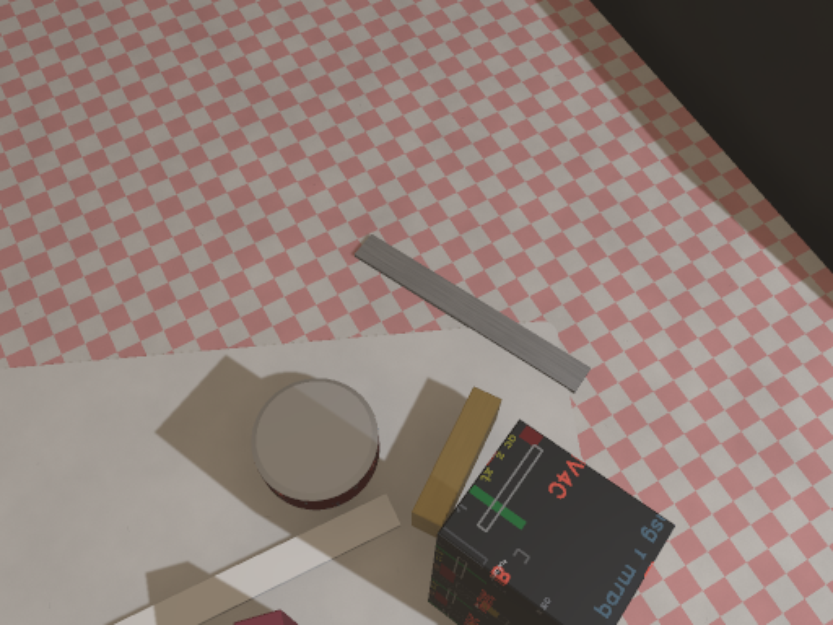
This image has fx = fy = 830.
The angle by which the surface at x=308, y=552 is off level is 0 deg.
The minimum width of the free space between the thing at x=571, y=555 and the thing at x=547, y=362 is 12 centimetres.
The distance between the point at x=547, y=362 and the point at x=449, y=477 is 13 centimetres.
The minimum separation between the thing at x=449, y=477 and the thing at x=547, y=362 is 5 centimetres.
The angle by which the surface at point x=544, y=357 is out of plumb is 90 deg.
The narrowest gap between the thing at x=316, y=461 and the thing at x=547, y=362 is 10 centimetres.
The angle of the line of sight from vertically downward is 26 deg.
